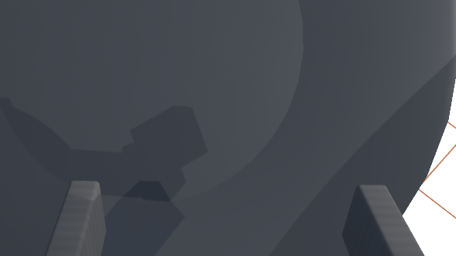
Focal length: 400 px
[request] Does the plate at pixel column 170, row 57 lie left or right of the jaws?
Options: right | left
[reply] left
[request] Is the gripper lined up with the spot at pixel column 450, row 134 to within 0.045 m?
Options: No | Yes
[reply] No
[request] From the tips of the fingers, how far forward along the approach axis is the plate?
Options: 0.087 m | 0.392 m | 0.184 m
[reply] 0.087 m
